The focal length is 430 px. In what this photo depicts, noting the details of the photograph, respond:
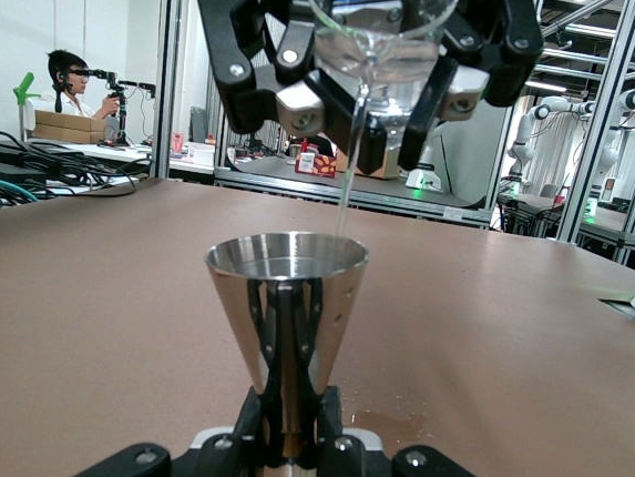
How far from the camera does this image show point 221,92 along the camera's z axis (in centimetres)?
19.7

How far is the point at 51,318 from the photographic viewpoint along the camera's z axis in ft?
1.117

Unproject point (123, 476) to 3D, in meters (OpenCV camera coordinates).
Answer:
(-0.046, 0.057, 0.101)

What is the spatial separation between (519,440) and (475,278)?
1.383 feet

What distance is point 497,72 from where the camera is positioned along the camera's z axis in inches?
8.04

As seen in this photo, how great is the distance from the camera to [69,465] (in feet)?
0.663

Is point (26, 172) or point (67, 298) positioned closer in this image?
point (67, 298)

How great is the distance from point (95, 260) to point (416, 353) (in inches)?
14.54

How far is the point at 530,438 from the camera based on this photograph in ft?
0.910

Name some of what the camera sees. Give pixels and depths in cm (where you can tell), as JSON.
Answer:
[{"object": "steel cup", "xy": [287, 293], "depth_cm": 10.2}, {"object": "beaker", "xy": [383, 46]}]

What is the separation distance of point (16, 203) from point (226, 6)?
0.703m

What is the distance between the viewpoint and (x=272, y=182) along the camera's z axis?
1.780 meters

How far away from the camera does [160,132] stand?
46.87 inches

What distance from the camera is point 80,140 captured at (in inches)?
90.07

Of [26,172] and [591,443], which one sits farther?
[26,172]

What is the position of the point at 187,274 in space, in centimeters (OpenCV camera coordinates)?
(-14.9, 4.2, 49.3)

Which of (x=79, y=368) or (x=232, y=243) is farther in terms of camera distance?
(x=79, y=368)

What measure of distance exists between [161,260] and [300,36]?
40.0 cm
